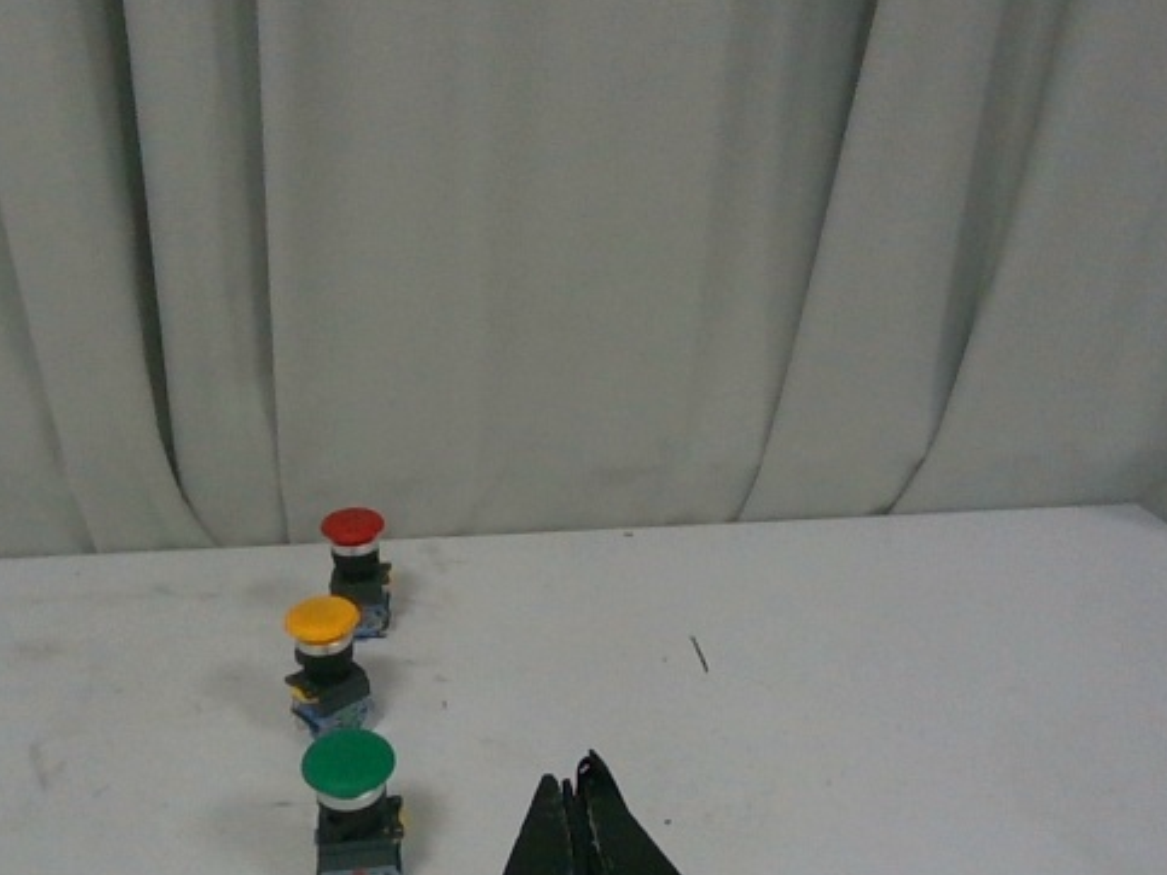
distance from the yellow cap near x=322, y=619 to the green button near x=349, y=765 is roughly 11.0cm
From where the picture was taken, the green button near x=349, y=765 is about 39.1cm away.
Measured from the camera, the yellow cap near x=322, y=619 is 48.3cm away.
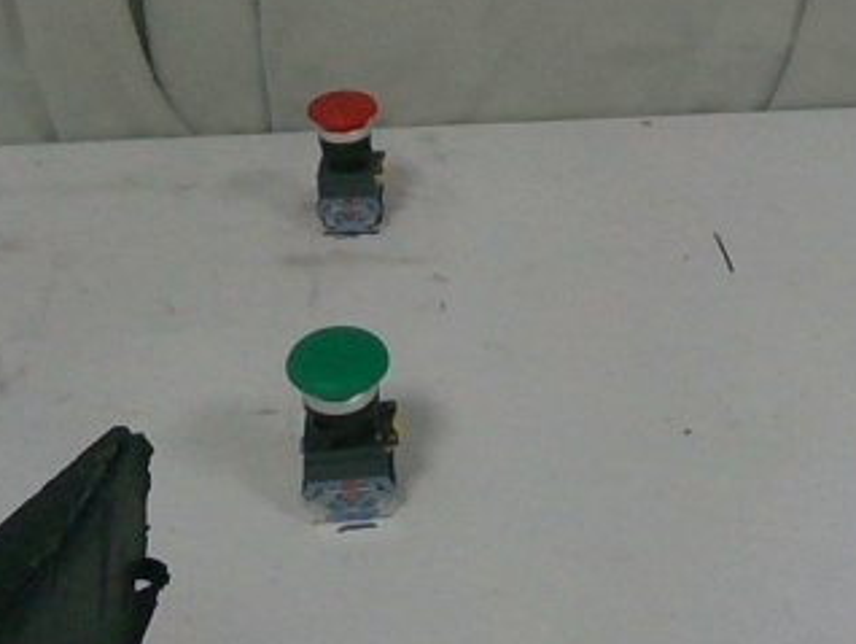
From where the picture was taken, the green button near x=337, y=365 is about 39.9cm away.
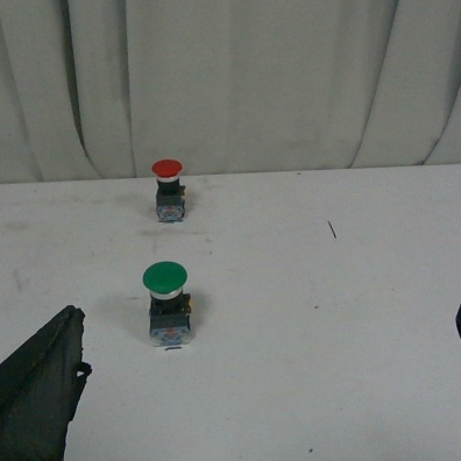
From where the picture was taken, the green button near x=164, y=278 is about 39.8cm away.
